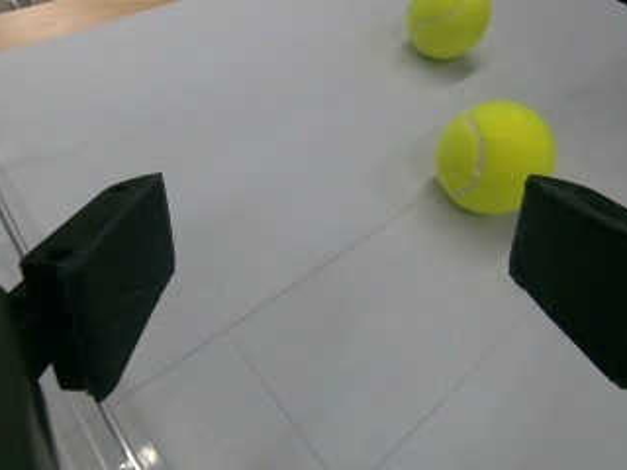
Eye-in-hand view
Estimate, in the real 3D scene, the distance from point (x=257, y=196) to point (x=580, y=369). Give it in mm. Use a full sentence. Going straight from point (x=257, y=196) to point (x=580, y=369) covers 201 mm.
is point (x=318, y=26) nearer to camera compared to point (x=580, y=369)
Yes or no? no
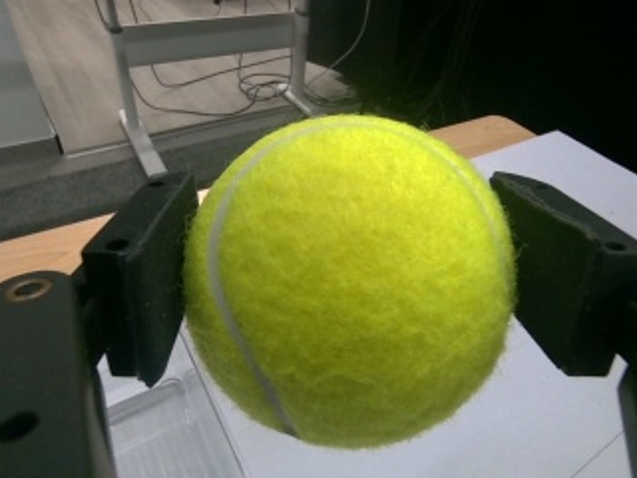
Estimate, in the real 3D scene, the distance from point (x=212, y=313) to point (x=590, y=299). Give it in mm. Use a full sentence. Going straight from point (x=212, y=313) to point (x=590, y=299) covers 71 mm.
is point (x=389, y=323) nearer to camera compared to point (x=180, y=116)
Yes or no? yes
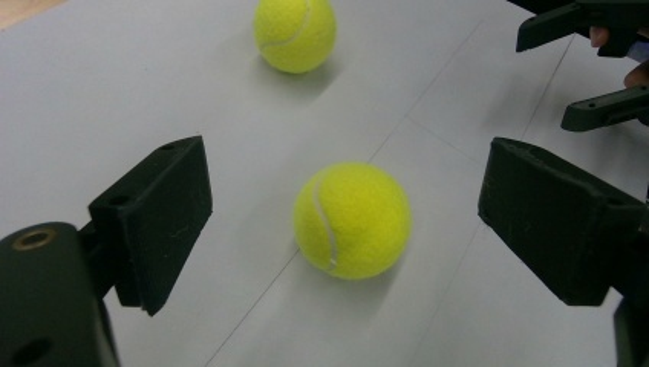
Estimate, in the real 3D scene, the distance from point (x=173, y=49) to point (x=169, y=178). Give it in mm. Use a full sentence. Going straight from point (x=173, y=49) to point (x=169, y=178) covers 250 mm.
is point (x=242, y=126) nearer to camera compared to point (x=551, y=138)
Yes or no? yes
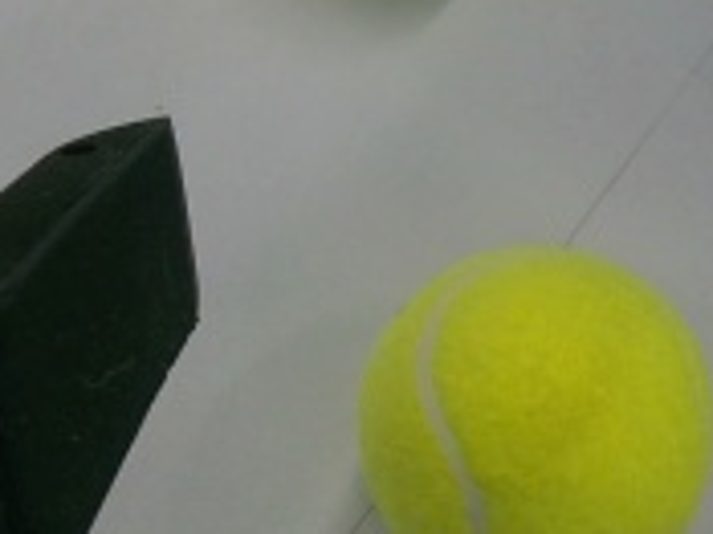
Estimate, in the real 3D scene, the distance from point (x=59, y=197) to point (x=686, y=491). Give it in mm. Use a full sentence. Going straight from point (x=59, y=197) to point (x=686, y=491) covers 113 mm.
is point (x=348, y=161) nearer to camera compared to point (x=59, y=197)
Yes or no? no
